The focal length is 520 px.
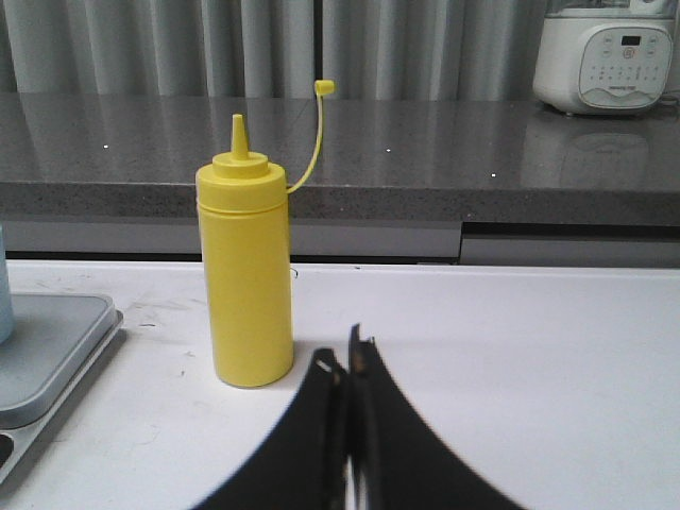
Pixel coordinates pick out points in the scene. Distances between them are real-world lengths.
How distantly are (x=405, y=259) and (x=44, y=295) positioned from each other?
1.214 ft

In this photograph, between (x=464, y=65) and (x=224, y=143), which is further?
(x=464, y=65)

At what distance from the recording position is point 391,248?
0.606 m

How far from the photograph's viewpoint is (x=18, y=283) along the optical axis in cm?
55.8

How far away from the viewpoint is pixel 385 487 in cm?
6.5

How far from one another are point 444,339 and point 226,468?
22.1 centimetres

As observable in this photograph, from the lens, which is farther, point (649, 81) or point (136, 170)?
point (649, 81)

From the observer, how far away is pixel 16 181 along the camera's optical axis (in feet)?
1.881

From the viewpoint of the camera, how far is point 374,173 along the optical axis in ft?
2.012

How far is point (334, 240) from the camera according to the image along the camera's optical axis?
0.603 m

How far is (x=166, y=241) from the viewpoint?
1.988 feet

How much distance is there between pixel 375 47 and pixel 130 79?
1.792 ft

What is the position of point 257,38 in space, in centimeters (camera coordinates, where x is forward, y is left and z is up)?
(111.2, 16.7, 43.1)

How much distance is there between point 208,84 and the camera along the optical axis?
3.774 ft

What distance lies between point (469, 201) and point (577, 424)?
0.865 ft

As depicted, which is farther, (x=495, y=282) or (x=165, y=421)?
(x=495, y=282)

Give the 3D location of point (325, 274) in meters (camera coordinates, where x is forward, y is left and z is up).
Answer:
(0.582, 0.012, -0.036)

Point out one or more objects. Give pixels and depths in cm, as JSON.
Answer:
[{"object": "white kitchen appliance", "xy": [606, 54], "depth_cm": 85.2}, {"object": "bottle", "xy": [247, 267], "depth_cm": 36.3}]
